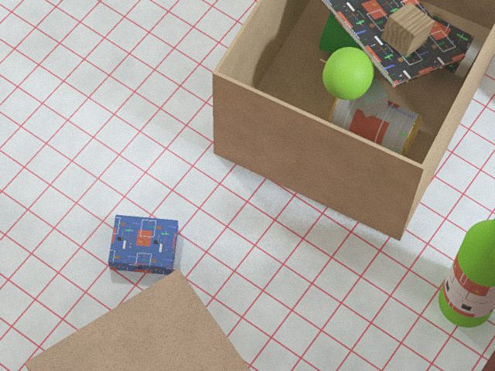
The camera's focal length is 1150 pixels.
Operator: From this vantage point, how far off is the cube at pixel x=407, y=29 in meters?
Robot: 1.55
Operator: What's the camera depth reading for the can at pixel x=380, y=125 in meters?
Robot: 1.65
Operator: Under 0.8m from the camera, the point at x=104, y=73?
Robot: no
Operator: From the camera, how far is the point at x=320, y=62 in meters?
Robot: 1.76
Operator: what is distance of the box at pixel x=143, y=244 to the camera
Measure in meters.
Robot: 1.59
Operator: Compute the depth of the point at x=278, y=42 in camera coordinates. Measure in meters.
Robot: 1.74
